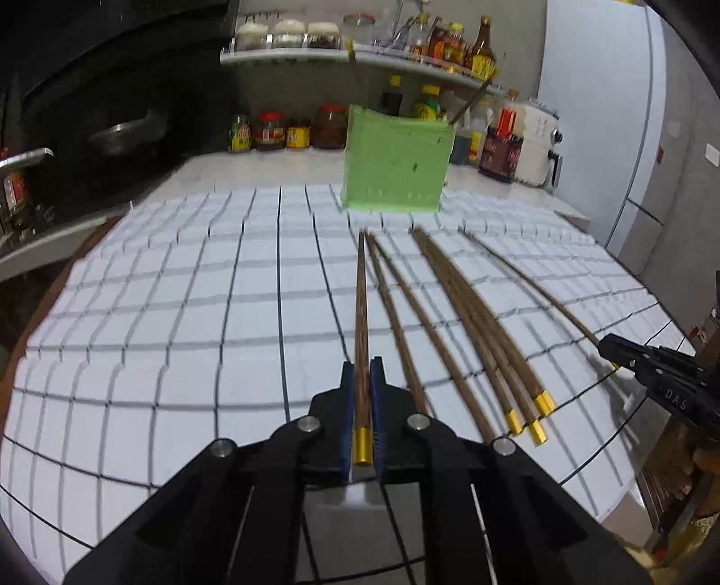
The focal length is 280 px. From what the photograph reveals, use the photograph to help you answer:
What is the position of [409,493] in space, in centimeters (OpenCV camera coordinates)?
(2.4, 9.1, 10.8)

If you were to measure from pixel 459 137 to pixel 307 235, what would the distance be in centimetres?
69.1

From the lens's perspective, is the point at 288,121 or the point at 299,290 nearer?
the point at 299,290

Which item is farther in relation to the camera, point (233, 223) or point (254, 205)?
point (254, 205)

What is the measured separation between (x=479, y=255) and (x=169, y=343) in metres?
0.309

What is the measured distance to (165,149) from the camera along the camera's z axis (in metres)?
0.517

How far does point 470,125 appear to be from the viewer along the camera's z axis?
2.231 feet

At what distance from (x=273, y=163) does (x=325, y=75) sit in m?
0.344

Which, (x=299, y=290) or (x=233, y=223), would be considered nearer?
(x=299, y=290)

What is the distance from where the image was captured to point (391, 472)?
6.3 cm

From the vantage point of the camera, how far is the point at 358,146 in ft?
0.992

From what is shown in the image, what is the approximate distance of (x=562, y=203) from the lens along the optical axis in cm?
69.4

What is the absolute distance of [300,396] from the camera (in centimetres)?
14.4

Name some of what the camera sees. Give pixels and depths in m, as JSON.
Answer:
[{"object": "white grid cloth", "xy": [180, 293], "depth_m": 0.193}]

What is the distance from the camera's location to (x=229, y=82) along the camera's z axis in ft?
1.696

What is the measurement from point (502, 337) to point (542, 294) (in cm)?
10.5

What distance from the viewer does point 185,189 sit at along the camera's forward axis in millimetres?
408

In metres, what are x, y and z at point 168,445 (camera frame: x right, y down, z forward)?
(-0.100, 0.074, 0.105)
